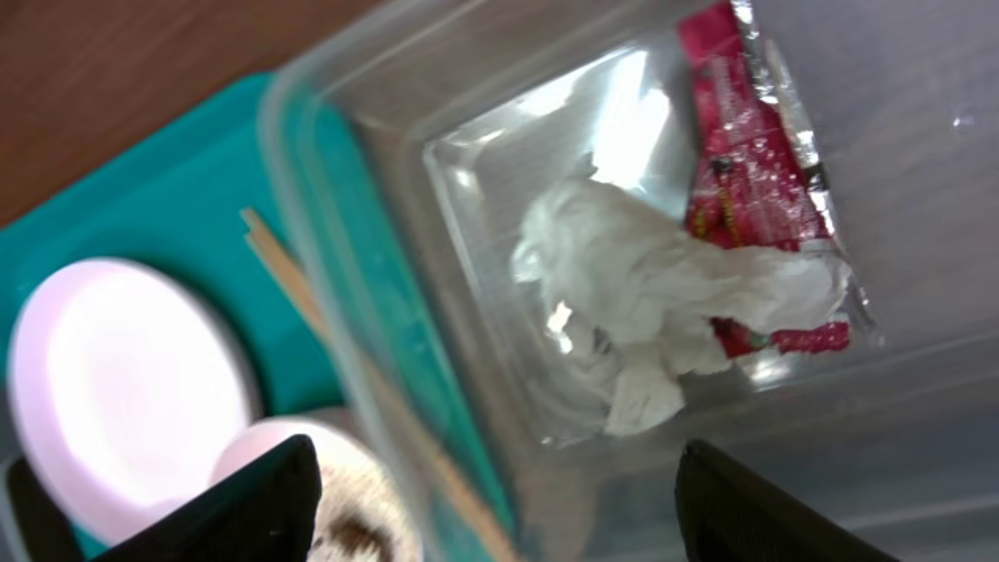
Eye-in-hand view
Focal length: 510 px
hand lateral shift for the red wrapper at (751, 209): 3.7 in to the right
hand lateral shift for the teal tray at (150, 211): 8.1 in to the left
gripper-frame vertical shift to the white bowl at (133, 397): 5.2 in down
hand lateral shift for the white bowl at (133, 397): 9.2 in to the left
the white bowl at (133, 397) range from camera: 12.7 in
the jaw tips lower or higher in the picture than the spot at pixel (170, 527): higher
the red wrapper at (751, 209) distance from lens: 7.3 in
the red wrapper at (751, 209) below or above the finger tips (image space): above
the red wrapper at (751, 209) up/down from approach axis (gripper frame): 0.7 in up
